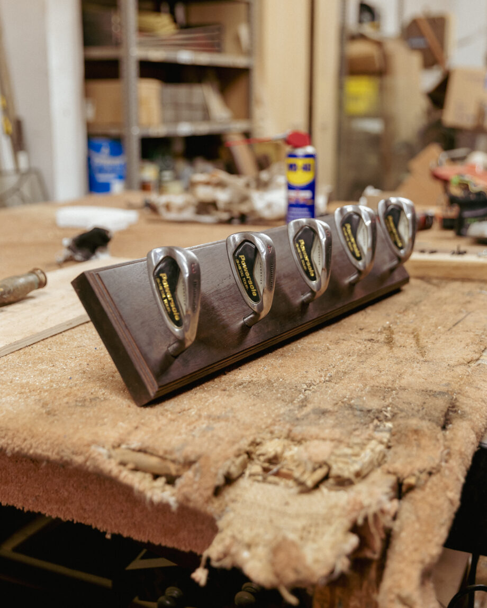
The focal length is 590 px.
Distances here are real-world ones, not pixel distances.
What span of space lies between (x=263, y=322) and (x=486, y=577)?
0.63 metres

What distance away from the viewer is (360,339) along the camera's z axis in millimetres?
789

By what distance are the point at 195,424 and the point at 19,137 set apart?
3.16 metres

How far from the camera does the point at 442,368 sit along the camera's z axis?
2.24 feet

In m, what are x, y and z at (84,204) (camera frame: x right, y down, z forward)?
(-0.57, -0.36, 2.13)

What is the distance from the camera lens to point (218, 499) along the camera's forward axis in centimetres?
47

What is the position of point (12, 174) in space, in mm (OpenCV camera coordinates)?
(-1262, -708, 3256)

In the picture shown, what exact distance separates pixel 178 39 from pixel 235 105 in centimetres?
91

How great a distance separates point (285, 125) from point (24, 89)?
2.07m

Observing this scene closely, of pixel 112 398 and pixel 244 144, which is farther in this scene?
pixel 244 144

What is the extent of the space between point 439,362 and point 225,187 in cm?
116

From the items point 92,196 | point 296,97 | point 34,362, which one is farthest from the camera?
point 296,97

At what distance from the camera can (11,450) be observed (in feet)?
1.72

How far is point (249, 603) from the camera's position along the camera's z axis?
766mm

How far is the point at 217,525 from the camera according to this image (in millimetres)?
470

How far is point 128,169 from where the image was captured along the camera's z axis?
3312 millimetres

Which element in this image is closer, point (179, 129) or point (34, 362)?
point (34, 362)

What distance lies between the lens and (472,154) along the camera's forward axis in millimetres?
3207

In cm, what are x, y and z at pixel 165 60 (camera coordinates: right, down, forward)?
(-44, -140, 341)

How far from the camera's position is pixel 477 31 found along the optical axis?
7.82 m

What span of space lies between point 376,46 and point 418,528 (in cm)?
497

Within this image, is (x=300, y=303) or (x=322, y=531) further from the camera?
(x=300, y=303)

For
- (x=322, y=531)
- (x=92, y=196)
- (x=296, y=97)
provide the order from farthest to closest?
1. (x=296, y=97)
2. (x=92, y=196)
3. (x=322, y=531)
